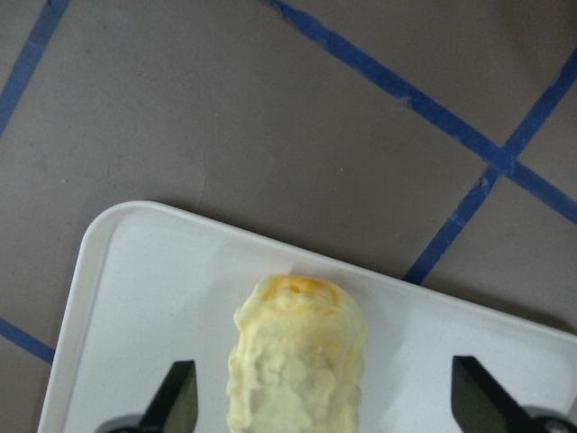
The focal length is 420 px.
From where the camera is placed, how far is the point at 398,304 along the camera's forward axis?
23.1 centimetres

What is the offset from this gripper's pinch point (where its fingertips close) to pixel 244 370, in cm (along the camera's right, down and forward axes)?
(-3.4, 1.7, 4.2)

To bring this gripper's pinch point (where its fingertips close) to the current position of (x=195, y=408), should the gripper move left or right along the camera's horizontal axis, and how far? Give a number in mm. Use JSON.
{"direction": "left", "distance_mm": 44}

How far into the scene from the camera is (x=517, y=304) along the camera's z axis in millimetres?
232

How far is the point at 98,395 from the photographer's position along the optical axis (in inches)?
9.73

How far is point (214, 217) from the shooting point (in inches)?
8.99

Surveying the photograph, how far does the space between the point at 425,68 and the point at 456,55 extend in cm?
1.7

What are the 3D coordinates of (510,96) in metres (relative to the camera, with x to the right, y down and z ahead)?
(0.112, -0.061, 0.212)

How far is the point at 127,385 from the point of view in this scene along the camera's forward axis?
245mm

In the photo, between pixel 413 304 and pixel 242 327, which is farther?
pixel 413 304

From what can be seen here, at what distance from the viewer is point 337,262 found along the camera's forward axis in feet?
0.741

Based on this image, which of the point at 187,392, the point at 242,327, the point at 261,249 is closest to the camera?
the point at 187,392

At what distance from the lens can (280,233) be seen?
0.751 ft

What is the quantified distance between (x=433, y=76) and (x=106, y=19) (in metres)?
0.168

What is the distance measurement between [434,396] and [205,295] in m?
0.143

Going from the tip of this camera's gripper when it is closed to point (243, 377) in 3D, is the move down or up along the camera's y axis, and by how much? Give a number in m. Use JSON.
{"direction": "down", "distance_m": 0.020}

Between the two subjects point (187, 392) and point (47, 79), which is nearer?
point (187, 392)

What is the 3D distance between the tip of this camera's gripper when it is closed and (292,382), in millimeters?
43

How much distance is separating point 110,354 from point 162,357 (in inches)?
1.20

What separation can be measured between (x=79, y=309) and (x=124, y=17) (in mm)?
158

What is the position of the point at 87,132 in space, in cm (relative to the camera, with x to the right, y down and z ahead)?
(-10.7, -4.5, 22.2)

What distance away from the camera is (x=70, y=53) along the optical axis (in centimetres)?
21.5

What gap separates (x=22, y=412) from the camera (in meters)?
0.253

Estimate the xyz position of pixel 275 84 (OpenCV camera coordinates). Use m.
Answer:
(-0.008, -0.068, 0.215)

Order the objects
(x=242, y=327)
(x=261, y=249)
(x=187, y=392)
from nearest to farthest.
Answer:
(x=187, y=392) → (x=242, y=327) → (x=261, y=249)

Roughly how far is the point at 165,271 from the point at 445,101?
6.85 inches

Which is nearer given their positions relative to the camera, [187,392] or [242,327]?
[187,392]
